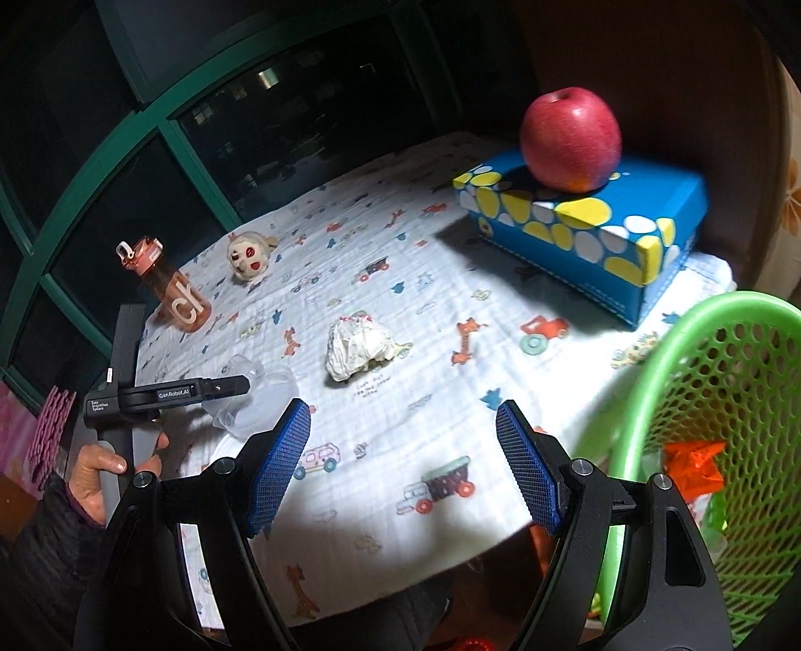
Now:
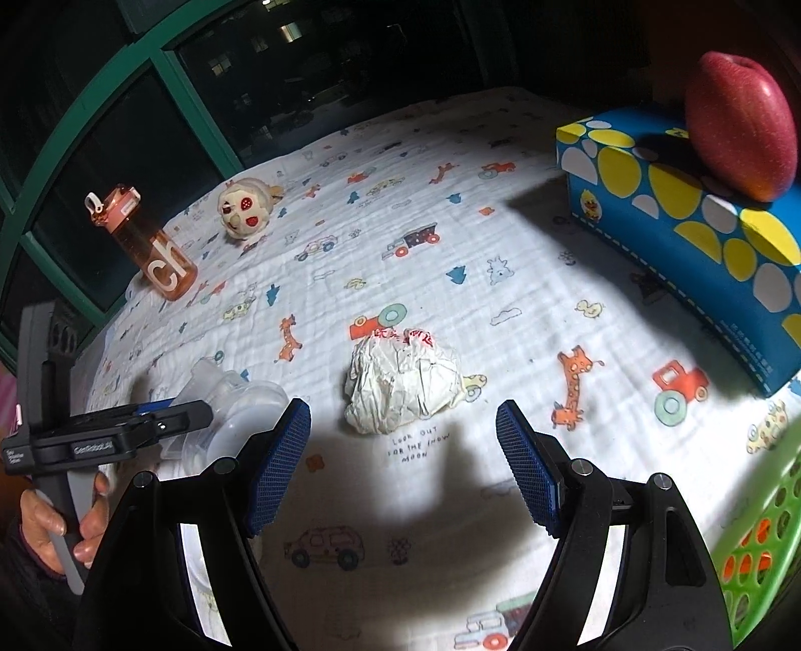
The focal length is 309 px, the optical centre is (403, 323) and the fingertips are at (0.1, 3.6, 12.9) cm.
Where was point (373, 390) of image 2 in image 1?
[339, 347]
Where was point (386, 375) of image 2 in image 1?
[345, 337]
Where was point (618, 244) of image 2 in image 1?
[506, 249]
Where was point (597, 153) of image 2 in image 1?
[475, 193]
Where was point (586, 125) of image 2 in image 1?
[473, 172]
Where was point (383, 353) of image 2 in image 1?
[344, 327]
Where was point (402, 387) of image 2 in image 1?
[355, 342]
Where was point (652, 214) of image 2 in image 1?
[510, 224]
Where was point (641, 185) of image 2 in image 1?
[499, 207]
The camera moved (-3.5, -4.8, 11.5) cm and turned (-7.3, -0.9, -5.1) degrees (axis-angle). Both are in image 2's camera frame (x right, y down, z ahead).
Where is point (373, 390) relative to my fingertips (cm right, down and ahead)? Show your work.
Match in image 1: (339, 347)
Lens distortion: small
Corrected for the turn = (339, 347) rotated by (7.3, 0.9, 5.1) degrees = (344, 302)
Parallax in y = 302 − 390 = -88 px
Pixels from centre = 302 − 323 = -21 px
Depth = (focal length × move down − pixels from centre × move ahead) / parallax = (309 × (-4.8) − (-21) × 11.5) / (-88) = (-1483.2 − (-241.5)) / (-88) = -1241.7 / (-88) = 14.1 cm
Right of the camera = (x − centre x) × depth / focal length = (373 − 403) × 14.1 / 309 = -1.4 cm
Down from the camera = (y − centre y) × depth / focal length = (390 − 323) × 14.1 / 309 = 3.1 cm
From the fingertips = (right, down, depth) − fingertips = (-1.4, 3.1, 14.1) − (0.1, 3.6, 12.9) = (-1.5, -0.5, 1.2) cm
Between the fingers? maybe
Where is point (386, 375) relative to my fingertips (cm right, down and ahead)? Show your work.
Match in image 1: (345, 337)
Lens distortion: small
Corrected for the turn = (345, 337) rotated by (7.3, 0.9, 5.1) degrees = (351, 293)
Parallax in y = 293 − 375 = -82 px
Pixels from centre = 293 − 323 = -30 px
Depth = (focal length × move down − pixels from centre × move ahead) / parallax = (309 × (-4.8) − (-30) × 11.5) / (-82) = (-1483.2 − (-345)) / (-82) = -1138.2 / (-82) = 13.9 cm
Right of the camera = (x − centre x) × depth / focal length = (386 − 403) × 13.9 / 309 = -0.8 cm
Down from the camera = (y − centre y) × depth / focal length = (375 − 323) × 13.9 / 309 = 2.3 cm
From the fingertips = (right, down, depth) − fingertips = (-0.8, 2.3, 13.9) − (0.1, 3.6, 12.9) = (-0.9, -1.3, 1.0) cm
Between the fingers? maybe
